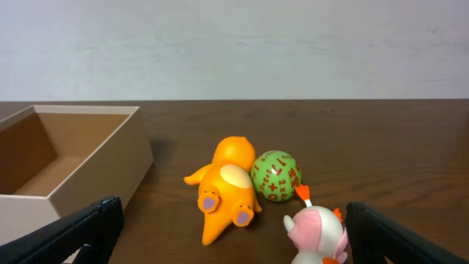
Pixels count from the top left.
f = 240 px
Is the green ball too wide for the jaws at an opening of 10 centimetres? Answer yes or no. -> no
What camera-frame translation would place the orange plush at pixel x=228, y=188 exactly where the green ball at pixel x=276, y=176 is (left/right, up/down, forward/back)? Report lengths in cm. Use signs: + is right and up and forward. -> +5.7, +0.6, +3.7
